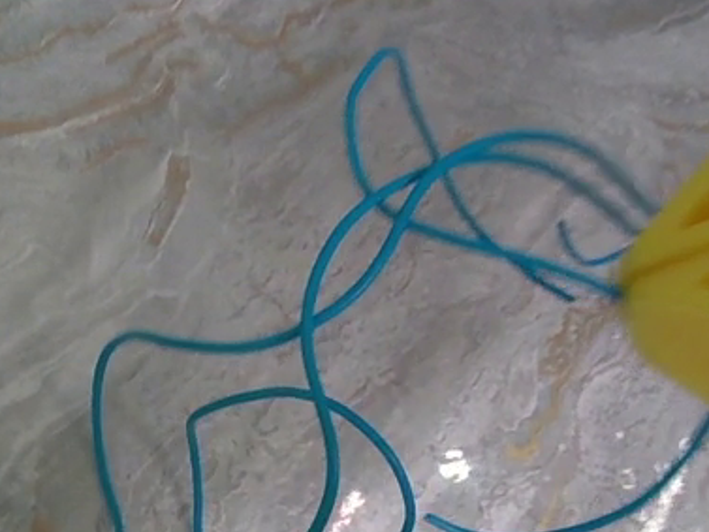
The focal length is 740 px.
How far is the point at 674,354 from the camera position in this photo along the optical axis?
0.11m

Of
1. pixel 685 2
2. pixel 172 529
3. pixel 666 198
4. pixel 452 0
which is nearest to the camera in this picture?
pixel 172 529

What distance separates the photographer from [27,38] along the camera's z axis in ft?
0.53

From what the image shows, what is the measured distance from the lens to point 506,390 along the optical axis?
0.673 feet

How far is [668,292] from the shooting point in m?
0.10

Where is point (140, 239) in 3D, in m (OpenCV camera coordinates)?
(-0.049, -0.006, 0.164)

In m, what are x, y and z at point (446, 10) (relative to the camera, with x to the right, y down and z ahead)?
(0.027, -0.076, 0.231)

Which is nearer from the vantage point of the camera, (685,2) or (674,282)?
(674,282)

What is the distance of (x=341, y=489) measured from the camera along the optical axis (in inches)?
6.79

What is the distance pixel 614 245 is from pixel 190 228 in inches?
5.44

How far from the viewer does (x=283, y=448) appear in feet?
0.55

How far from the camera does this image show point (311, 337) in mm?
179

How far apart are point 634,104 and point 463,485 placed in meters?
0.15

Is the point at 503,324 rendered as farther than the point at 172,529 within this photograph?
Yes

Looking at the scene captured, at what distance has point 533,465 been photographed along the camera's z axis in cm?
20.3

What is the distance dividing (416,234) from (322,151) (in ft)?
0.11

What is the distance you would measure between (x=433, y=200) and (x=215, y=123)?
65 millimetres

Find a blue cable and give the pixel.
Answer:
[307, 318]
